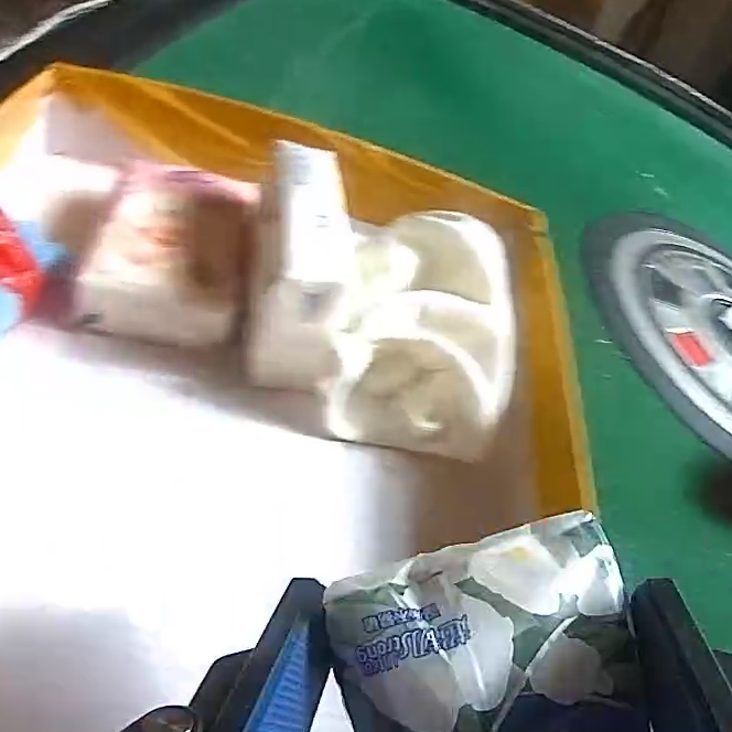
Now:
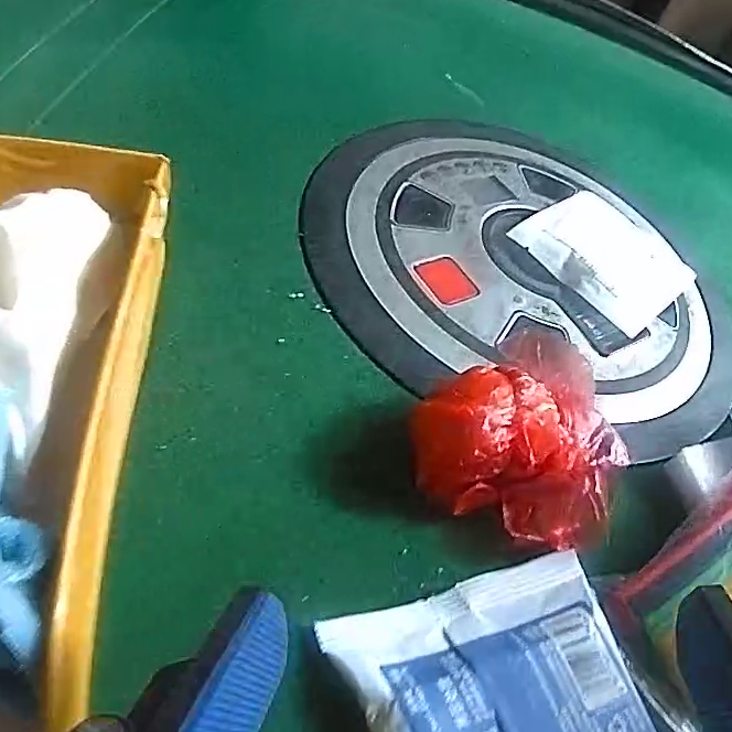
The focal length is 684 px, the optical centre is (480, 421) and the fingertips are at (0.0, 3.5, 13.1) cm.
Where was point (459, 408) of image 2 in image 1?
out of view
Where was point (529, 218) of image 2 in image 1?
[731, 308]
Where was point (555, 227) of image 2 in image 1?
out of view
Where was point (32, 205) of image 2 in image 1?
[460, 220]
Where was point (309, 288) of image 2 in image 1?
[608, 338]
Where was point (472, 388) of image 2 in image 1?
out of view
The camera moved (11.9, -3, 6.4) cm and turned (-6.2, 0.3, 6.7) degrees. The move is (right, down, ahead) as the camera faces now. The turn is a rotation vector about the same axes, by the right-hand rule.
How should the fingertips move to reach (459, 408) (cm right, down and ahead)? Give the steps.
Same point in image 1: out of view, so can't triangulate
Estimated depth ~ 21.0 cm
Right of the camera = (x - centre x) * depth / focal length = (459 - 480) * 21.0 / 684 = -0.6 cm
Down from the camera = (y - centre y) * depth / focal length = (408 - 421) * 21.0 / 684 = -0.4 cm
Offset = (right, down, depth) - fingertips = (-0.6, -0.4, 21.0) - (0.0, 3.5, 13.1) = (-0.6, -3.9, 7.9) cm
If I closed now, would that point be between the fingertips? no
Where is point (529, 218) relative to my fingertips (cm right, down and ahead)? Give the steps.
Same point in image 1: (731, 308)
Lens distortion: too large to triangulate
Estimated depth ~ 32.4 cm
Right of the camera ~ 2.4 cm
Down from the camera ~ -9.9 cm
Offset = (right, down, depth) - fingertips = (2.4, -9.9, 32.4) - (0.0, 3.5, 13.1) = (2.4, -13.4, 19.3) cm
If I closed now, would that point be between the fingertips? no
